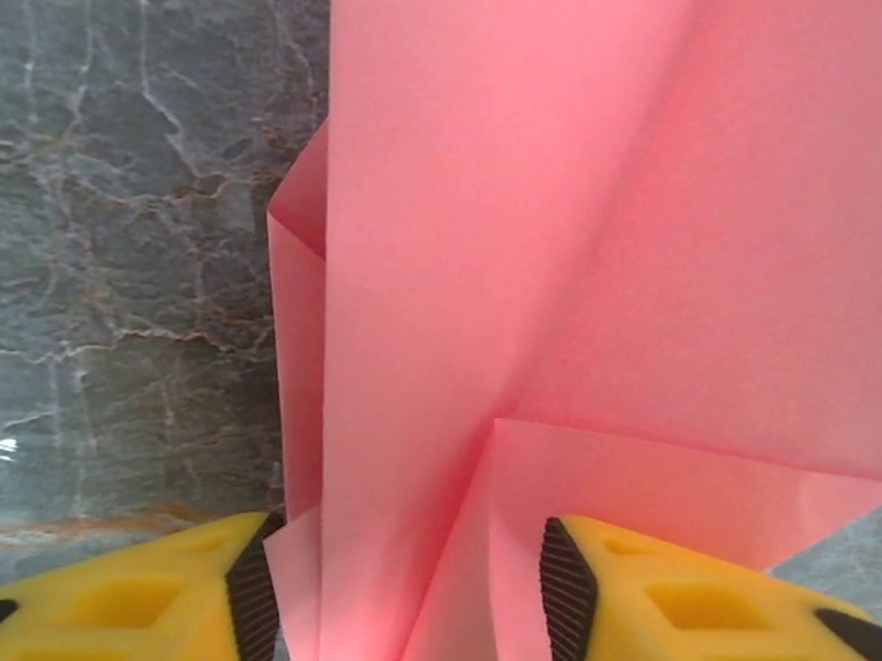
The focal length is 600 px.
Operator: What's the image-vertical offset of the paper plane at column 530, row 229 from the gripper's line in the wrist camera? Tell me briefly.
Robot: You need 0.048 meters up.
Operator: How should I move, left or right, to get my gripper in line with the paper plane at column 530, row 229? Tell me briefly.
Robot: Right.
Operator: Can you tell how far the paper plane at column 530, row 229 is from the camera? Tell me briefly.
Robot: I'd say 0.080 meters.
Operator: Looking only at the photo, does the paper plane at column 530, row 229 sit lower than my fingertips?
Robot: No.
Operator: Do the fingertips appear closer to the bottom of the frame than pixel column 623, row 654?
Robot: No.
